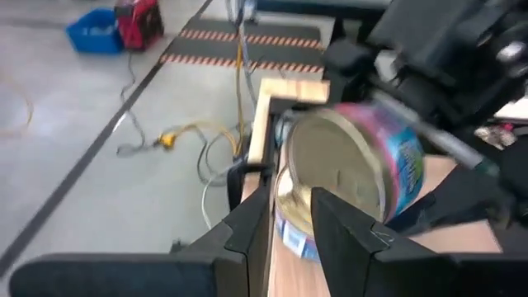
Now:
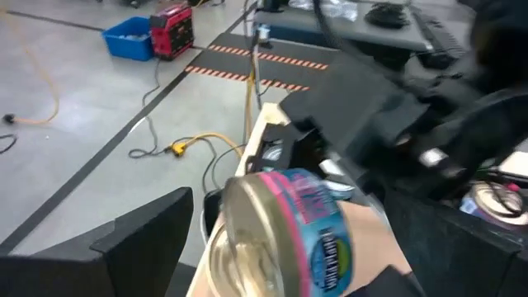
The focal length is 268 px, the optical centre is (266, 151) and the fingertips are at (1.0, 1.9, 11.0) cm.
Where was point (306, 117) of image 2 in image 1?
[358, 56]
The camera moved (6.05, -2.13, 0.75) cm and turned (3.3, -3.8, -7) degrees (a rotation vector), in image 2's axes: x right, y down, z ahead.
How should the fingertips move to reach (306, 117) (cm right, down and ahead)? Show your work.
In image 1: (358, 56)
Lens distortion: small
With the camera's turn undone = (358, 56) rotated by (-3.3, 3.8, 7) degrees = (387, 84)
Disparity in x = 387 - 306 = 81 px
Pixels from centre = 387 - 266 = 121 px
Depth = (focal length · move right - pixels from centre · move ahead) / disparity = (268 · 6.05 - 121 · 0.75) / 81 = (1621.4 - 90.75) / 81 = 1530.65 / 81 = 18.9 cm
Right of the camera = (x - centre x) · depth / focal length = (306 - 266) · 18.9 / 268 = 2.8 cm
Down from the camera = (y - centre y) · depth / focal length = (117 - 151) · 18.9 / 268 = -2.4 cm
Offset = (right, down, depth) - fingertips = (2.8, -2.4, 18.9) - (1.0, 1.9, 11.0) = (1.8, -4.3, 7.9) cm
Is that point where the fingertips would close? no
